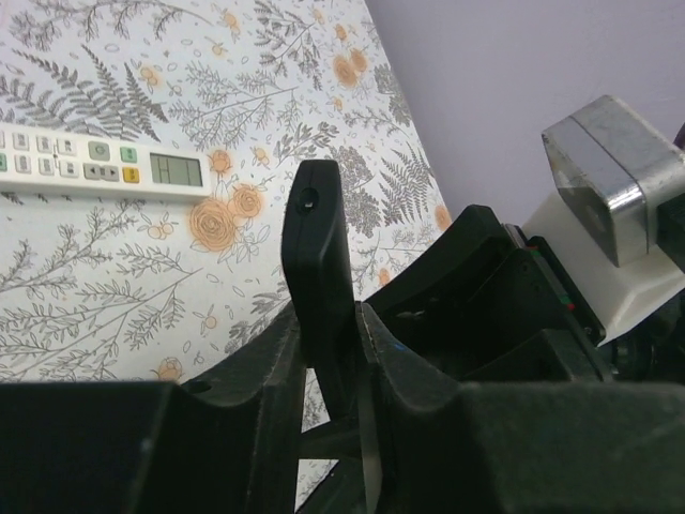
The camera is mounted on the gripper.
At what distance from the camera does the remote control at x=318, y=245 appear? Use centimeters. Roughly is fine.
10 centimeters.

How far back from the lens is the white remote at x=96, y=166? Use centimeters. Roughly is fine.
26 centimeters.

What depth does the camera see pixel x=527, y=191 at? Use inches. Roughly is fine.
23 inches.

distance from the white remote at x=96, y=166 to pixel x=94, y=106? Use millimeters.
57 millimeters.

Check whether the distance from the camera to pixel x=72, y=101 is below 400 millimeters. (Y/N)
Y.

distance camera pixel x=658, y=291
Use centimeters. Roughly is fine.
13 centimeters.

